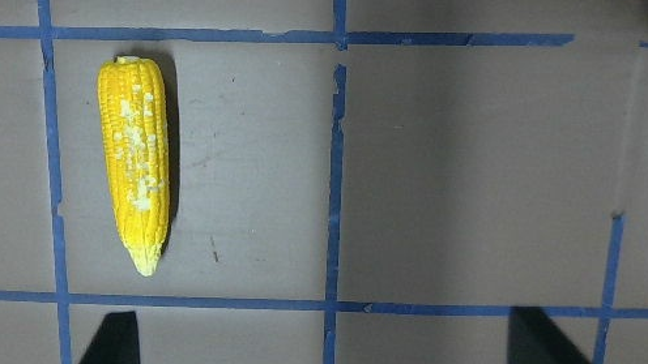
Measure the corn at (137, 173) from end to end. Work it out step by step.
Real size: about 18.3 cm
Opposite edges: (128, 56), (146, 275)
Apparent size = sqrt((146 - 128)^2 + (275 - 56)^2) = 220 px
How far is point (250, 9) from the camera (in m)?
0.481
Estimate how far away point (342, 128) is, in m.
0.500
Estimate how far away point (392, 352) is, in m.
0.543
